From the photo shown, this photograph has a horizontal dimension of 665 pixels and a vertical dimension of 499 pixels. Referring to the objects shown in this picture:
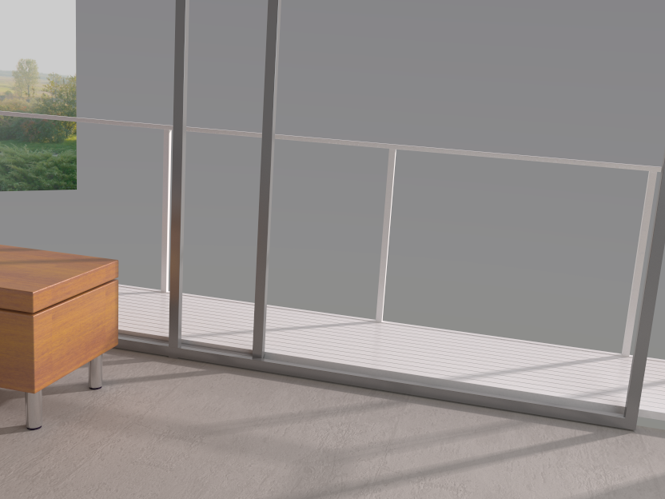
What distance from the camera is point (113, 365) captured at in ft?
11.2

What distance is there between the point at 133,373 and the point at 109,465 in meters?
0.84

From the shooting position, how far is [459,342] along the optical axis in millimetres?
3782

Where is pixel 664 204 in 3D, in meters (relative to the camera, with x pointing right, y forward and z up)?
(1.34, 2.81, 0.18)

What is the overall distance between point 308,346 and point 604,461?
149cm

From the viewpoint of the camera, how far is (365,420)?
299cm

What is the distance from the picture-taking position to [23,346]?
8.58ft

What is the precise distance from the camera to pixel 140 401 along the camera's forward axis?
120 inches

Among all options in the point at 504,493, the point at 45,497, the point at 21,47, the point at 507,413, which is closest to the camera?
the point at 45,497

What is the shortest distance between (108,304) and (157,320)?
0.81 m

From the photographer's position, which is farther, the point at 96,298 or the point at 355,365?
the point at 355,365

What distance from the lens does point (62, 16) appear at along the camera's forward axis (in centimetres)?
2211

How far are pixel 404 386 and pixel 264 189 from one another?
1.11 meters

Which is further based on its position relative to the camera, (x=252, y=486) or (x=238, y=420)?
(x=238, y=420)

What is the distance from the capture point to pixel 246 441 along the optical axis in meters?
2.75

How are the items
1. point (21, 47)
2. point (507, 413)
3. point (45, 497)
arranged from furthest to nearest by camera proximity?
point (21, 47) → point (507, 413) → point (45, 497)

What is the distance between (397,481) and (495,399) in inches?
31.8

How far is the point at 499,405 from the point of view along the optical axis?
3147mm

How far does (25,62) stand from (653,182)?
22.0 m

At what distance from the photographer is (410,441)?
9.26ft

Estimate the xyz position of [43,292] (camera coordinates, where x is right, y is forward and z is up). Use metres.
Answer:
(-1.05, 2.62, -0.16)

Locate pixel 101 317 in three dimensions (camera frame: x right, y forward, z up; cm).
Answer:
(-97, 301, -29)
